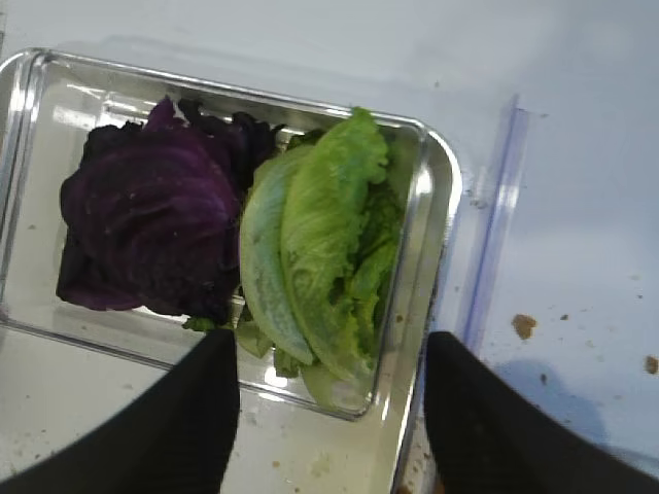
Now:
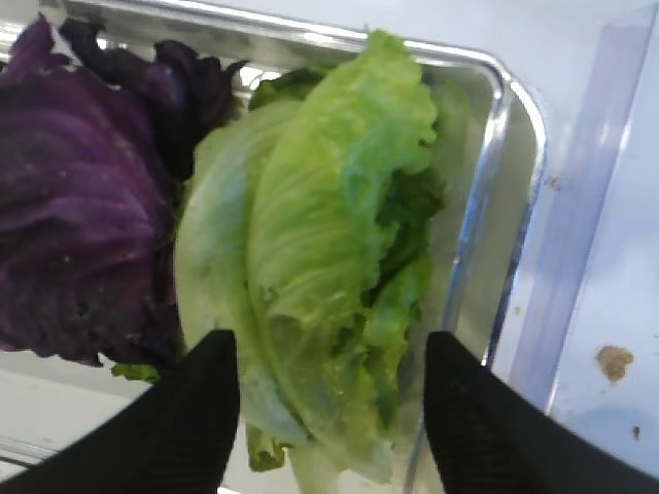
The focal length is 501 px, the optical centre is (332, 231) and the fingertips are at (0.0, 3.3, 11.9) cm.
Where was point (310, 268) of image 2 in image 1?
[317, 237]
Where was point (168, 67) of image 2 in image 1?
[240, 126]
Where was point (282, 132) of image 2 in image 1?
[304, 161]
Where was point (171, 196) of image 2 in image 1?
[239, 197]
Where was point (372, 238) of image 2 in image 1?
[353, 217]
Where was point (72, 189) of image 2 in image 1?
[183, 192]
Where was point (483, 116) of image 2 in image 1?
[419, 156]
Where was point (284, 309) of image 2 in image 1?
[301, 265]
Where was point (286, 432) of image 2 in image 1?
[300, 351]
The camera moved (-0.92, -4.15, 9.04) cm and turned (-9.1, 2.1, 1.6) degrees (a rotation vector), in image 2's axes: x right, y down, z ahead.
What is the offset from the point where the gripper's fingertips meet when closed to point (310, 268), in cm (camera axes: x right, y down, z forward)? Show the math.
In image 1: (317, 237)
Lens distortion: small
Corrected for the turn = (317, 237) rotated by (9.1, -2.1, -1.6) degrees = (297, 158)
Parallax in y = 158 - 268 = -110 px
Pixels from centre = 158 - 231 = -73 px
Depth = (focal length * move down - pixels from centre * move ahead) / parallax = (501 * (-4.15) - (-73) * 9.04) / (-110) = (-2079.15 - (-659.92)) / (-110) = -1419.23 / (-110) = 12.9 cm
Right of the camera = (x - centre x) * depth / focal length = (310 - 332) * 12.9 / 501 = -0.6 cm
Down from the camera = (y - centre y) * depth / focal length = (268 - 231) * 12.9 / 501 = 1.0 cm
From the fingertips = (right, down, depth) - fingertips = (-0.6, 1.0, 12.9) - (0.0, 3.3, 11.9) = (-0.6, -2.3, 1.0) cm
Is that point where the fingertips would close? no
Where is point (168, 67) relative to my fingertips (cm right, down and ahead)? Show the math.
In image 1: (240, 126)
Lens distortion: small
Corrected for the turn = (240, 126) rotated by (9.1, -2.1, -1.6) degrees = (212, 41)
Parallax in x = 212 - 168 = 44 px
Pixels from centre = 212 - 332 = -120 px
Depth = (focal length * move right - pixels from centre * move ahead) / parallax = (501 * (-0.92) - (-120) * 9.04) / 44 = (-460.92 - (-1084.8)) / 44 = 623.88 / 44 = 14.2 cm
Right of the camera = (x - centre x) * depth / focal length = (168 - 332) * 14.2 / 501 = -4.6 cm
Down from the camera = (y - centre y) * depth / focal length = (67 - 231) * 14.2 / 501 = -4.6 cm
From the fingertips = (right, down, depth) - fingertips = (-4.6, -4.6, 14.2) - (0.0, 3.3, 11.9) = (-4.6, -7.9, 2.3) cm
Is that point where the fingertips would close? no
